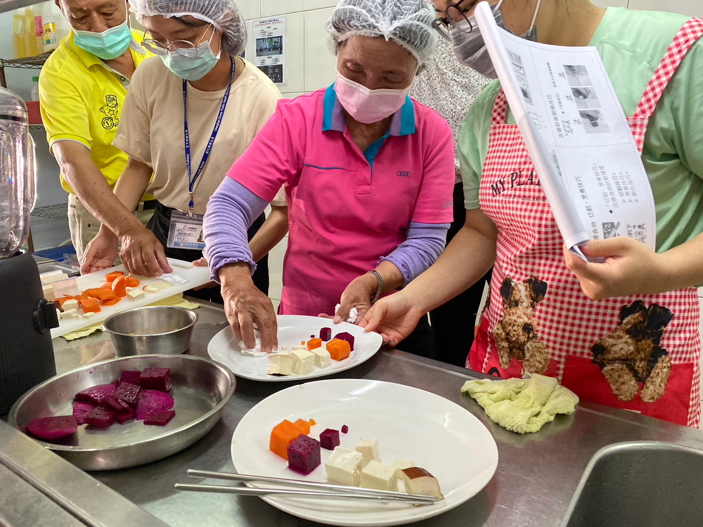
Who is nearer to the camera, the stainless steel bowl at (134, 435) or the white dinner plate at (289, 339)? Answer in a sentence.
Between the stainless steel bowl at (134, 435) and the white dinner plate at (289, 339), the one closer to the camera is the stainless steel bowl.
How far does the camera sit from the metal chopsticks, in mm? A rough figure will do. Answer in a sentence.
The depth of the metal chopsticks is 668 mm.
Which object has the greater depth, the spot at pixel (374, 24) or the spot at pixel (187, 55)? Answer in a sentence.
When the spot at pixel (374, 24) and the spot at pixel (187, 55) are compared by camera distance, the farther is the spot at pixel (187, 55).
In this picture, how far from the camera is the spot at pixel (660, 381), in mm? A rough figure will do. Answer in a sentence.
Measured from the camera, the spot at pixel (660, 381) is 878 mm away.
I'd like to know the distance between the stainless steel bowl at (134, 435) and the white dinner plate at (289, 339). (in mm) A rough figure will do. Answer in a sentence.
From the stainless steel bowl at (134, 435) to the white dinner plate at (289, 339) it is 283 mm.
